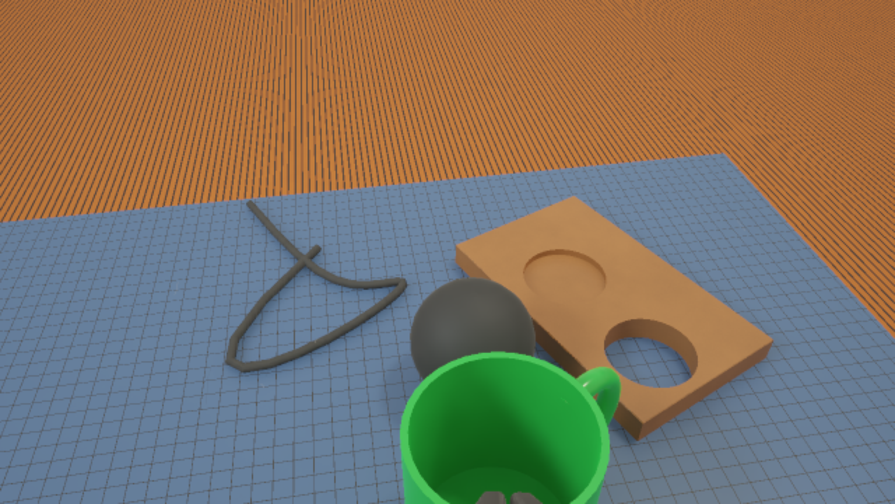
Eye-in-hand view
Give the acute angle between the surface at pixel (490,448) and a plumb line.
0°.
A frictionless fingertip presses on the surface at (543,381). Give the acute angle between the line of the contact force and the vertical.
90°.
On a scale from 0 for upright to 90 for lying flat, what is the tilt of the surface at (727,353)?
90°.
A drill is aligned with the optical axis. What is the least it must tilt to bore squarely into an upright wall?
40°.
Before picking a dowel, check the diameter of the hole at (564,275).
0.052 meters.
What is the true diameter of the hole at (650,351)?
0.051 meters.
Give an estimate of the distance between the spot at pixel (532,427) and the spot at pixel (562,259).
0.161 meters.
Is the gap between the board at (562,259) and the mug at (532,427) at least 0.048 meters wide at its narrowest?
No.
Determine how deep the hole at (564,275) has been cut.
0.005 meters.
